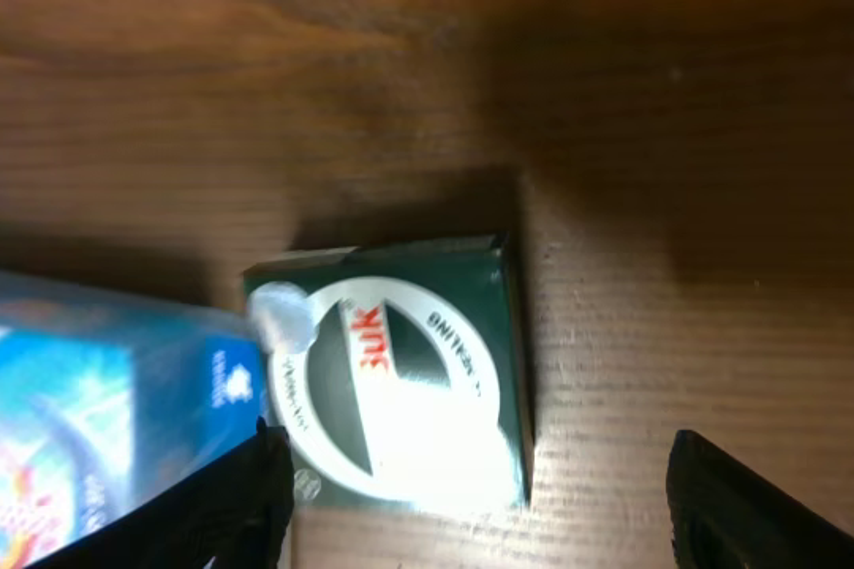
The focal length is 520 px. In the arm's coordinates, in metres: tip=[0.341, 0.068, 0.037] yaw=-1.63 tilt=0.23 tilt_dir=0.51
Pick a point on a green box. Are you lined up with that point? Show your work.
Green box: at (397, 386)
Going straight down, the gripper lands at: (491, 413)
Error right in the picture ≈ -0.021 m
Error up in the picture ≈ 0.006 m
Picture right, in the arm's axes = (cos(yaw), sin(yaw)) = (cos(-1.63), sin(-1.63)) = (-0.059, -0.998)
Picture up, in the arm's axes = (-sin(yaw), cos(yaw)) = (0.998, -0.059)
Move = error right × picture right + error up × picture up = -0.021 × (-0.059, -0.998) + 0.006 × (0.998, -0.059) = (0.007, 0.021) m
Goal = tip + move = (0.341, 0.068) + (0.007, 0.021) = (0.348, 0.089) m
Distance to move = √(0.007² + 0.021²) = 0.022 m
Lined up (within 0.02 m)? 0.022 ≥ 0.02, so no
